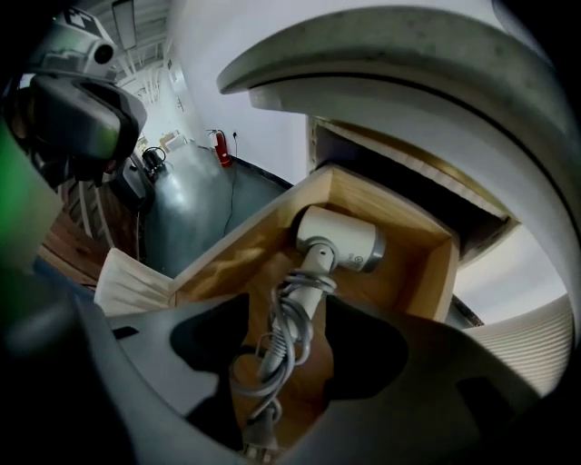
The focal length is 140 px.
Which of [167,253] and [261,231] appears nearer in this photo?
[261,231]

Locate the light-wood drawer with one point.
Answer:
(427,264)

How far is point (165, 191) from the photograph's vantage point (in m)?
1.567

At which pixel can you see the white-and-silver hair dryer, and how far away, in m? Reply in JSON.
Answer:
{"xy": [341, 241], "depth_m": 0.167}

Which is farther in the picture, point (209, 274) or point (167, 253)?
point (167, 253)

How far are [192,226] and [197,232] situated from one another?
12.3 centimetres

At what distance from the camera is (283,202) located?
171mm

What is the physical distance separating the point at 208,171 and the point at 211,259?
209.6 cm

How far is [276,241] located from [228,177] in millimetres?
1660

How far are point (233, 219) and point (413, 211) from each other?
47.89 inches

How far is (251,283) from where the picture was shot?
0.659ft

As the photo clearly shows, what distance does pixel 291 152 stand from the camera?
3.018 ft

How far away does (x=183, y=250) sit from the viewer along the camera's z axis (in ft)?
3.347

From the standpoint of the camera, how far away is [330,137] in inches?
7.15

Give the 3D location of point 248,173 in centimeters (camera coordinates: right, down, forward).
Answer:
(-50.7, -68.1, 154.1)

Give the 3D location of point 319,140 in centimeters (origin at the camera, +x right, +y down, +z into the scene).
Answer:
(4.1, -13.0, 17.8)

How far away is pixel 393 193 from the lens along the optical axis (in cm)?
16.7

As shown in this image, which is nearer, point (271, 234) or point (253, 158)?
point (271, 234)

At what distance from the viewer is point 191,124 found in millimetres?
2010
